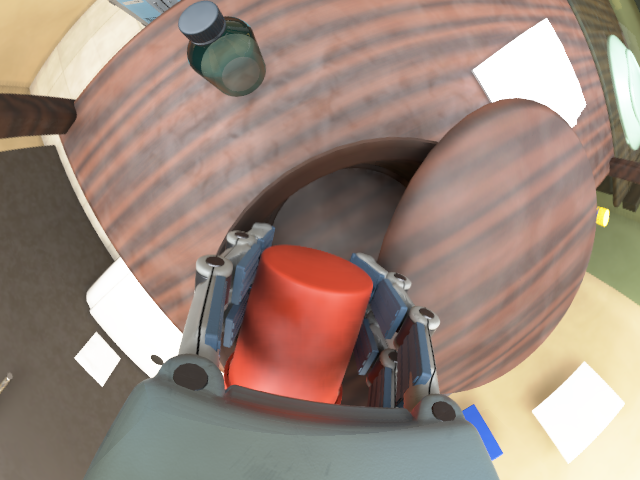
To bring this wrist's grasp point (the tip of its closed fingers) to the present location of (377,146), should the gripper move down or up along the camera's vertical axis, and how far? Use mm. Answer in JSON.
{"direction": "up", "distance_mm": 80}

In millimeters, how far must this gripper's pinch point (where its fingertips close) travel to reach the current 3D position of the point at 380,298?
44

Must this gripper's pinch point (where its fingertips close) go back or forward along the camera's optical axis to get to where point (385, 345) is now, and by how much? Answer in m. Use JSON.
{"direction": "back", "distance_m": 0.028}

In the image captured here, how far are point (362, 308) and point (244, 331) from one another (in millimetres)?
60

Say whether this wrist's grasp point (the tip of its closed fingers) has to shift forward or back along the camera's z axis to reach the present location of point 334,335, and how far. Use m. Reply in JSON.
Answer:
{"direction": "back", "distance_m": 0.043}

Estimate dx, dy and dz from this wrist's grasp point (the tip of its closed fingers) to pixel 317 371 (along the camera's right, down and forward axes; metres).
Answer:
(0.005, 0.035, -0.041)

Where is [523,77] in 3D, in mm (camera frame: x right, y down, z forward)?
(353, -282, 262)

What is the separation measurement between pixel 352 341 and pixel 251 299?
0.175 feet

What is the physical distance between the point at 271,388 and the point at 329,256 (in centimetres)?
7.9

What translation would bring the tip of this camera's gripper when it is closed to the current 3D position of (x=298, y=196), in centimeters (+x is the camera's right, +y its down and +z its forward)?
(-2.1, -8.1, 16.0)

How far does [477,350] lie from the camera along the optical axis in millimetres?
177

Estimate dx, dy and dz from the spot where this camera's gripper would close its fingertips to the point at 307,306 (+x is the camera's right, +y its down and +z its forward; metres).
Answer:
(0.001, 0.000, -0.048)

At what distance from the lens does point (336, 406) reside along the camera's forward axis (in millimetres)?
50

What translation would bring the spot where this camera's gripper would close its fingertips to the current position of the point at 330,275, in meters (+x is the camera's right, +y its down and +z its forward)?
(0.011, -0.011, -0.032)

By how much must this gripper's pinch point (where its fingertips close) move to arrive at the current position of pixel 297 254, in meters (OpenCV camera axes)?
(-0.006, -0.019, -0.016)

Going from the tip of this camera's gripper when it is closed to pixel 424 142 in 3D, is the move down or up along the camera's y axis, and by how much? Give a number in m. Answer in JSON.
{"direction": "up", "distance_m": 0.084}

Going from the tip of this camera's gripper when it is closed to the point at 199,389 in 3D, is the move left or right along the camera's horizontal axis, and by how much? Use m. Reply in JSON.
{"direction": "left", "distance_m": 0.018}

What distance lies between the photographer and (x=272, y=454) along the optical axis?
31 millimetres

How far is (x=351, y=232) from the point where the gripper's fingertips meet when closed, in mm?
189

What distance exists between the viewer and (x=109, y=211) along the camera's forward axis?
29.0 centimetres
